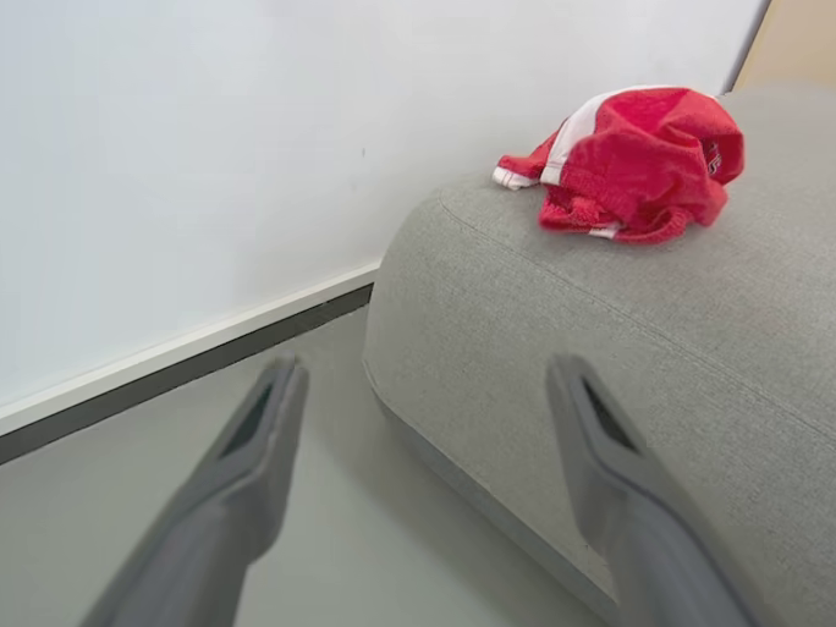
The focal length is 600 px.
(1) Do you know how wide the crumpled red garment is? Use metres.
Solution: Around 0.114 metres across.
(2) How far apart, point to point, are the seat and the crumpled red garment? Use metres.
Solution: It's about 0.173 metres.
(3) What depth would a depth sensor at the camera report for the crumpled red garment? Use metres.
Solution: That's 0.438 metres.
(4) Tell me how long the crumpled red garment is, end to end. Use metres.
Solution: 0.199 metres or so.
